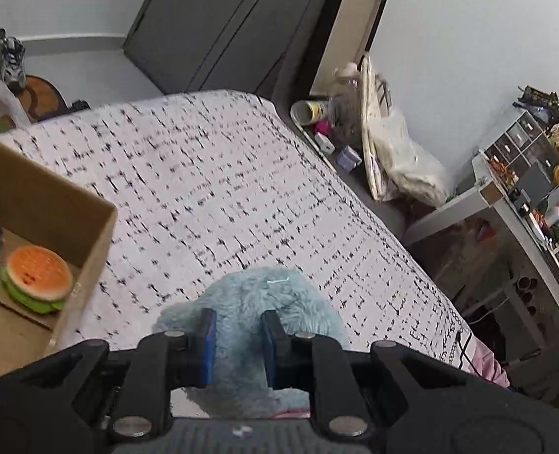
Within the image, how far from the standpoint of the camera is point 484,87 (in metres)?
0.912

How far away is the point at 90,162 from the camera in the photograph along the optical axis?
0.378m

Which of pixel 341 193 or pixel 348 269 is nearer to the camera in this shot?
pixel 348 269

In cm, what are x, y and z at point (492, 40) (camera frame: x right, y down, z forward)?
(64.4, -54.2, 85.1)

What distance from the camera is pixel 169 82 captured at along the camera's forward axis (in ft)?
4.670

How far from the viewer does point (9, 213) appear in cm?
25.0

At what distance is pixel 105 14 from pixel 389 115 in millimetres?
1210

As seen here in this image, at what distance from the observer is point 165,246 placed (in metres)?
0.374

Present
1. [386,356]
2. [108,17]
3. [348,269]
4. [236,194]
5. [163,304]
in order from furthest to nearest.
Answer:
[108,17], [348,269], [236,194], [163,304], [386,356]

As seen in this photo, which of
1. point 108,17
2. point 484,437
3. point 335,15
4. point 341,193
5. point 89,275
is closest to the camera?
point 484,437

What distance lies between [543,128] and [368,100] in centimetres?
50.2

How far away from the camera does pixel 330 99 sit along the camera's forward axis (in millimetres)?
921

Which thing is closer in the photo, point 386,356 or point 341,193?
point 386,356

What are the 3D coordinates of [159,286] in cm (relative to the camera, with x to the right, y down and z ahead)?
(-11.5, 5.7, 33.7)

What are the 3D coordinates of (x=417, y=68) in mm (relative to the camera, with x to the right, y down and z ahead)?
(431, -482, 997)

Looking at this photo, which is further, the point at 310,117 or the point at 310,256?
the point at 310,117

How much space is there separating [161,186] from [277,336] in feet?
1.165

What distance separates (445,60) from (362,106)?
386 mm

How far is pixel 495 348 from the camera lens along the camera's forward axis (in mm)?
1034

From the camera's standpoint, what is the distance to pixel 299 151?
679 mm

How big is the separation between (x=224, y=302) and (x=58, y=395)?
0.091 metres

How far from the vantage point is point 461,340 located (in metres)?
0.629

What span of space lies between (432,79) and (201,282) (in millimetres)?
969
